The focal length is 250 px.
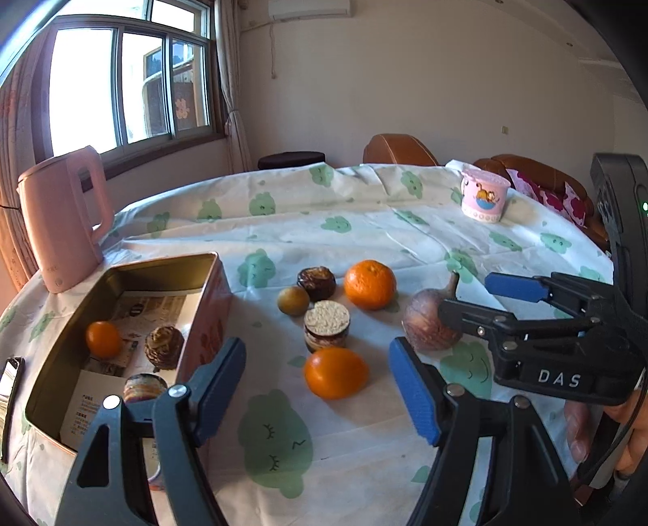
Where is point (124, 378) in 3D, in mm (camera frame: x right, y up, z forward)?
(-160, -85, 147)

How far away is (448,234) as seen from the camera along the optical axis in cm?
32.6

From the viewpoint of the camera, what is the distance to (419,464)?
104 millimetres

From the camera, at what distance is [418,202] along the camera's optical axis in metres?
0.43

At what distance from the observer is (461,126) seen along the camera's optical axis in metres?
1.87

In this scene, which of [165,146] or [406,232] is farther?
[165,146]

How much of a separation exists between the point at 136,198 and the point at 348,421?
151.7cm

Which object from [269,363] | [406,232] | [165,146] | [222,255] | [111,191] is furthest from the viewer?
[165,146]

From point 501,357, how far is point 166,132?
2.01 meters

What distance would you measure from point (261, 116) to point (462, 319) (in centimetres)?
264.0

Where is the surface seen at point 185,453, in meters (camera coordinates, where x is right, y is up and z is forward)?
(-0.034, -0.046, 0.045)

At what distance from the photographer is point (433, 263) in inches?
10.47

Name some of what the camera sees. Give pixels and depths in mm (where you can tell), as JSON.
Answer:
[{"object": "air conditioner", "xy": [309, 8]}, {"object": "dark stool", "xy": [292, 160], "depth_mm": 1867}]

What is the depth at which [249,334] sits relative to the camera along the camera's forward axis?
0.638 feet

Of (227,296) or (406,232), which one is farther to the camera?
(406,232)

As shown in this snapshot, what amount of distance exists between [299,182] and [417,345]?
1.123ft

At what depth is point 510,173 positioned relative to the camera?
166.2cm

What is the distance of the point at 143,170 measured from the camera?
109.9cm
